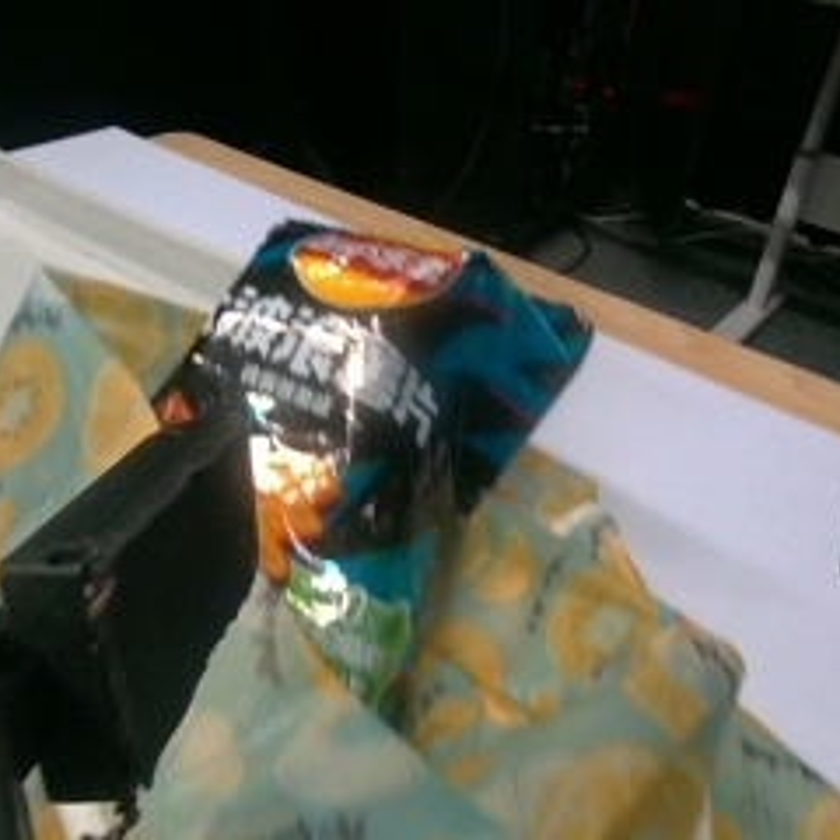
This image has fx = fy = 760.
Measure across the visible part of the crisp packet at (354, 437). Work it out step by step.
Physical span ≈ 12.2 cm
Edges: (201, 352), (473, 504)
Span in the image = sqrt((473 - 201)^2 + (504 - 352)^2) = 312 px
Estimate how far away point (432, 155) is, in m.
1.701
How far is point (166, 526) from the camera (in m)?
0.074
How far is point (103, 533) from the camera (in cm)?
6.7
